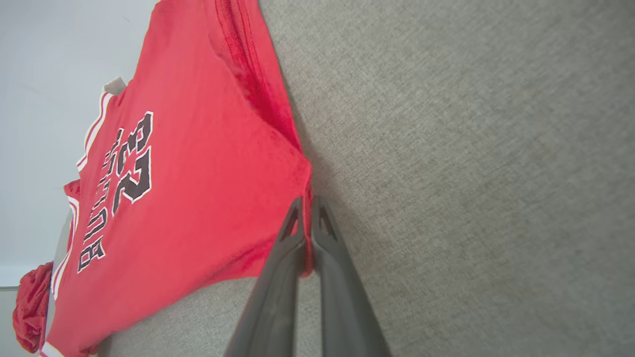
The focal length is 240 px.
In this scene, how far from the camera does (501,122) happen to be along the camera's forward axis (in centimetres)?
8.7

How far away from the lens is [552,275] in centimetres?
7.5

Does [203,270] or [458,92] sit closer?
[458,92]

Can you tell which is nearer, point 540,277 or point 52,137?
point 540,277

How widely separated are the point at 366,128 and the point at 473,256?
0.231 ft

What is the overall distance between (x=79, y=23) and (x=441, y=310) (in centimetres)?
68.9

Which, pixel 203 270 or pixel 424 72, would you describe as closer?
pixel 424 72

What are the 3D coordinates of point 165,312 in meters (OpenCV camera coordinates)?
(-0.122, 0.093, 0.190)

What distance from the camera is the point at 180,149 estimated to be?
0.195m

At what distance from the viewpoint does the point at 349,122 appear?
0.124m

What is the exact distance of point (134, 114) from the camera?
0.264 m

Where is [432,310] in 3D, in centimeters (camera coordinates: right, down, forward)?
(4.3, 4.3, 9.1)

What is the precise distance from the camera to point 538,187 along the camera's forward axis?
80mm

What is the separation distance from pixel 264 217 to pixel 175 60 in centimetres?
19.5

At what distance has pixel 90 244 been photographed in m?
0.269

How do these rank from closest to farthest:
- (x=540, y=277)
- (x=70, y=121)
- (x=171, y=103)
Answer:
1. (x=540, y=277)
2. (x=171, y=103)
3. (x=70, y=121)

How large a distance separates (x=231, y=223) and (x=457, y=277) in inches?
4.84

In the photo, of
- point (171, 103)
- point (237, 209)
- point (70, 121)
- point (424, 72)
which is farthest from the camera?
point (70, 121)

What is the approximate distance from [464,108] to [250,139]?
0.114 m

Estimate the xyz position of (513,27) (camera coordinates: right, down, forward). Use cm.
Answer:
(7.4, -6.5, 8.9)

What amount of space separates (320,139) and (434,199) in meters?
0.067

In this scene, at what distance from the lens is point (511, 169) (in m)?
0.084

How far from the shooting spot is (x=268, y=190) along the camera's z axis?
13.6 cm
